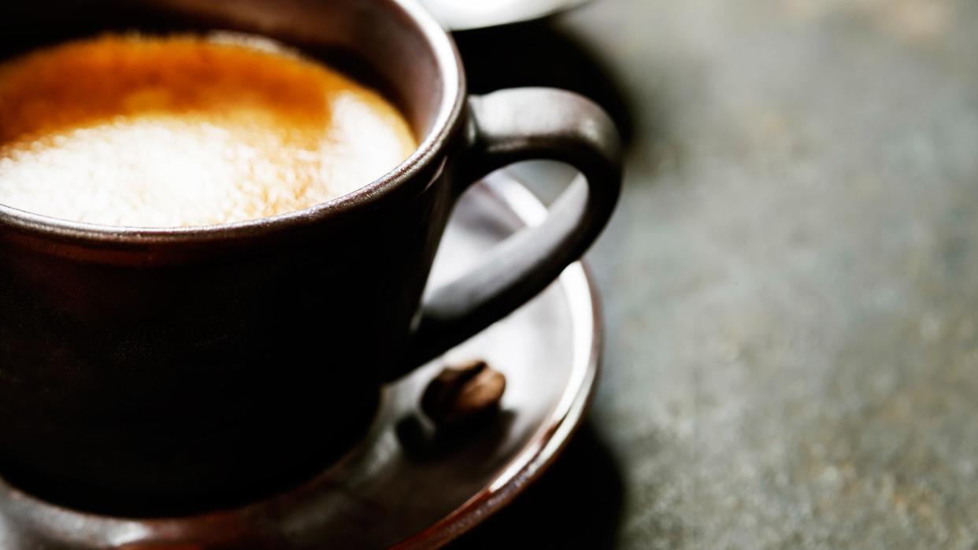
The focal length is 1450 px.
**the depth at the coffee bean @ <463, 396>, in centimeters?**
16.9 cm.

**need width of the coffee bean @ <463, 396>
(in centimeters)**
0.7 cm.

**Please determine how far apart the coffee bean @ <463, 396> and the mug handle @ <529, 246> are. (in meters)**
0.019 m.

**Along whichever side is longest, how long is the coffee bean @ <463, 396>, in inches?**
0.4 in.

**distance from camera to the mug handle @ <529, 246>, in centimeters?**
16.8 cm.

